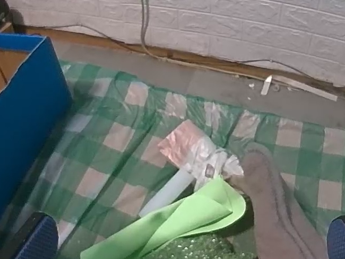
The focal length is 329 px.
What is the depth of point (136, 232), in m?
0.301
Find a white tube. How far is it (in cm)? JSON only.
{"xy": [166, 194], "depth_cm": 32.9}
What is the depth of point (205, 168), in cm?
33.1
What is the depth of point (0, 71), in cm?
43.0
